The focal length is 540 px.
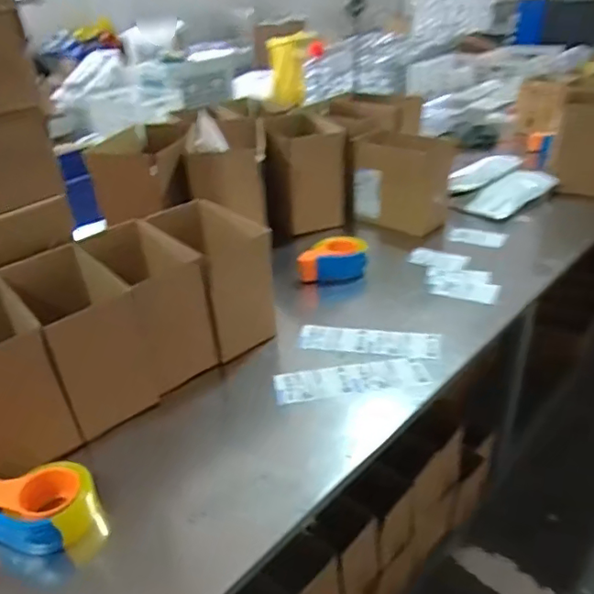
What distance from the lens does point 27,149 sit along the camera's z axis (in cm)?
88.7

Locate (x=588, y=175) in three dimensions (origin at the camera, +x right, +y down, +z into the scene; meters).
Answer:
(0.769, -0.320, 1.432)

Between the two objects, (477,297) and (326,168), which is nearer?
(477,297)

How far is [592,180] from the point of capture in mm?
1432

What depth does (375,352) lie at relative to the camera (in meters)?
0.984

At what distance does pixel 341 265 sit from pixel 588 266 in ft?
4.176

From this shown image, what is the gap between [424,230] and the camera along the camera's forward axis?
1.379 m

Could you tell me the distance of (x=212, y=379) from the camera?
97.1cm

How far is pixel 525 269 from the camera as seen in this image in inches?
46.74

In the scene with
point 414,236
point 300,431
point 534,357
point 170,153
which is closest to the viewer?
point 300,431

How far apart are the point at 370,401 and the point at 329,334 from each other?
19.3 cm

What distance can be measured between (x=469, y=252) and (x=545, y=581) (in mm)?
928

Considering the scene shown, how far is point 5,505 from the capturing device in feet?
2.251

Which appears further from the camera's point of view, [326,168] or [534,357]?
[534,357]

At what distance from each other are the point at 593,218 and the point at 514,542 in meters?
0.873

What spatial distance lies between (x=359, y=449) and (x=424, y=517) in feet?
1.517

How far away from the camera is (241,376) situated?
1001 mm

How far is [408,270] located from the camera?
1393 millimetres

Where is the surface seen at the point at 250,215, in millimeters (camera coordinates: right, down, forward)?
(-112, -196, 1314)

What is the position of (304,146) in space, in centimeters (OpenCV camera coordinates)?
(1.8, -35.6, 128.4)

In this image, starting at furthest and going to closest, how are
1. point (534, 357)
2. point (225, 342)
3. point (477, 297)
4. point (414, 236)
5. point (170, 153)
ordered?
1. point (534, 357)
2. point (414, 236)
3. point (170, 153)
4. point (477, 297)
5. point (225, 342)

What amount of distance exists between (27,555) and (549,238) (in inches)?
51.93

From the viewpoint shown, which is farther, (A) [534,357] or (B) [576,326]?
(B) [576,326]
